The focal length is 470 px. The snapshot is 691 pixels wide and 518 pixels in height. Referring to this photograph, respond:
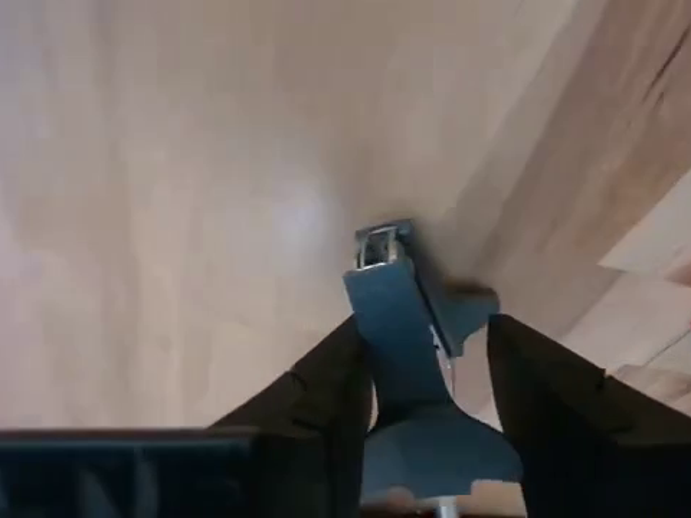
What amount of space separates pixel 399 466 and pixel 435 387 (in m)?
0.016

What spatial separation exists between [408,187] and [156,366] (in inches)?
4.07

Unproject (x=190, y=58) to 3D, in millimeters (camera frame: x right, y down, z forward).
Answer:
(-26, -35, 83)

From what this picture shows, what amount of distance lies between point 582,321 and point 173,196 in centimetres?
12.0

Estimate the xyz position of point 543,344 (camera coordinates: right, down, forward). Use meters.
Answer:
(0.037, 0.016, 0.083)

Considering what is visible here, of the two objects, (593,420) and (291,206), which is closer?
(593,420)

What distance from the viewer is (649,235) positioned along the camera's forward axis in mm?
112

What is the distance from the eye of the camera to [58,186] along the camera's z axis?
0.341 feet

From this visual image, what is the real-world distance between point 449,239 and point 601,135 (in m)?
0.040

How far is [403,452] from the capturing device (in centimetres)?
8.7

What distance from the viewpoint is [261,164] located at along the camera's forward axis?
0.099m

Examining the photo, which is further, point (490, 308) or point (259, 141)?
point (490, 308)

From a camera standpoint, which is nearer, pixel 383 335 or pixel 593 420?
pixel 593 420

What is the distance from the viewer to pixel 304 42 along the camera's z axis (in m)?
0.080

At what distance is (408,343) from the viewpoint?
91 millimetres

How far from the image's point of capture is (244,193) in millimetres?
104

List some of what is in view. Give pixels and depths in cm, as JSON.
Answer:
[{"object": "small grey staple remover", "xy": [402, 338], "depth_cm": 9.1}]

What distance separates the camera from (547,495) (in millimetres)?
73
